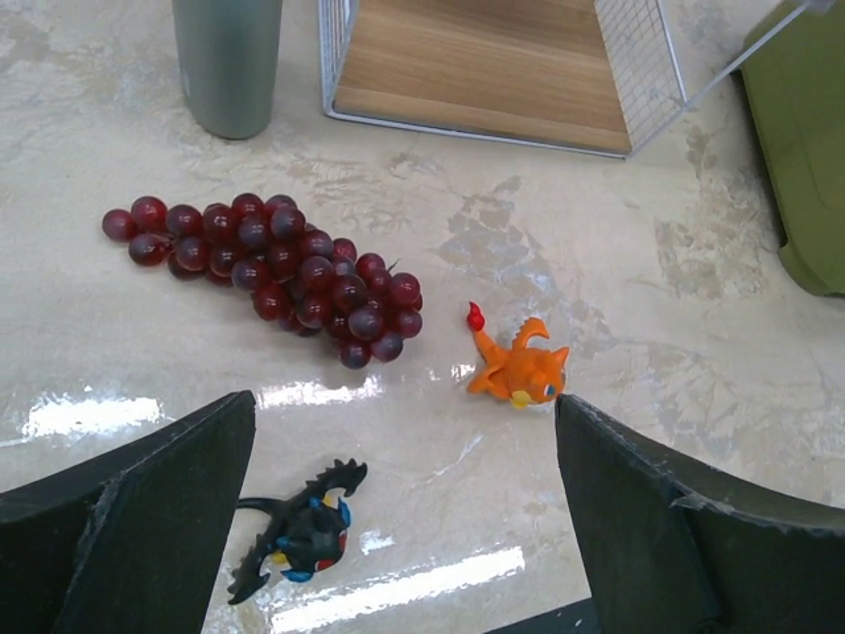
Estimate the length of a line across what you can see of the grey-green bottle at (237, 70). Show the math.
True span: about 6.1 cm
Endpoints: (180, 70), (276, 70)
Span in pixels = 276 - 180 = 96 px
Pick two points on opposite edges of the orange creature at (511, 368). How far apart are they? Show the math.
True span: about 5.3 cm
Endpoints: (504, 399), (521, 328)
Span in pixels = sqrt((521 - 504)^2 + (399 - 328)^2) = 73 px
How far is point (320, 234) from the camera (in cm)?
30.2
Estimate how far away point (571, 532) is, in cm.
37.2
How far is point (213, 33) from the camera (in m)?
0.285
